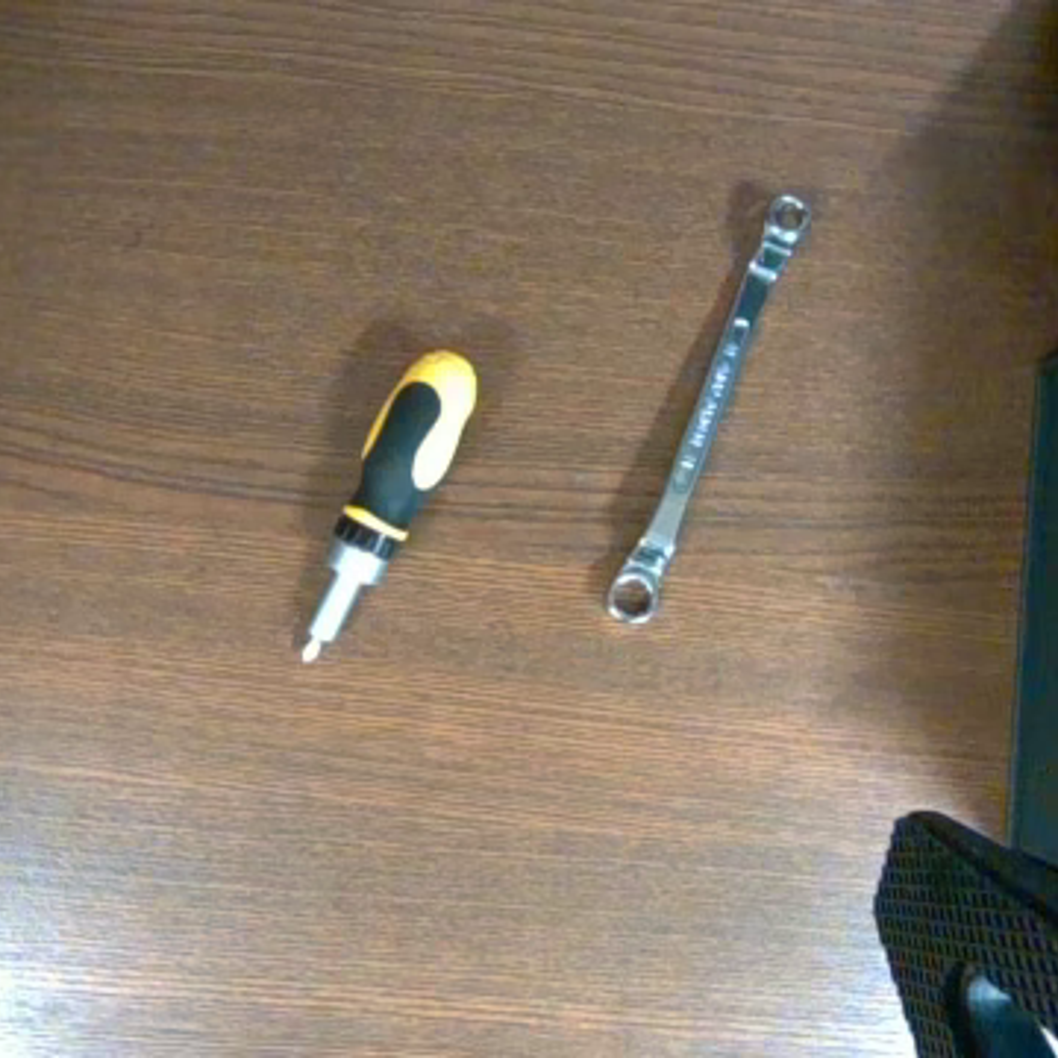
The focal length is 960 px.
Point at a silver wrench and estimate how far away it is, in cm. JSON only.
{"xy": [633, 598], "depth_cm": 35.0}
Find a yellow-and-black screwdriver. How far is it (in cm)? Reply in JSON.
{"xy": [424, 412], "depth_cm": 32.5}
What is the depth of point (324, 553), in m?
0.354
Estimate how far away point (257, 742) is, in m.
0.350
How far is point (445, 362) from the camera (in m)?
0.330
